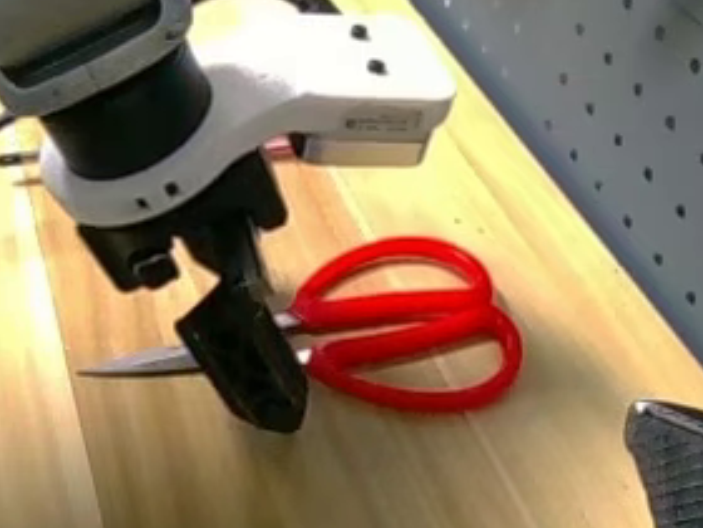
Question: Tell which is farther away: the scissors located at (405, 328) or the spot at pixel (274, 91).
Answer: scissors located at (405, 328)

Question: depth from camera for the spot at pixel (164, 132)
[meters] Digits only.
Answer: 0.279

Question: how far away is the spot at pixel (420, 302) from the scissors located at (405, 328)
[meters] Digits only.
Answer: 0.015

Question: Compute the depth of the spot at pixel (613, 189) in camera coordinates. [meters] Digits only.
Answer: 0.459

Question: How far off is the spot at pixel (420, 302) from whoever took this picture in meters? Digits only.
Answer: 0.398

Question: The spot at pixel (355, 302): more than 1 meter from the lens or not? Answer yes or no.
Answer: No

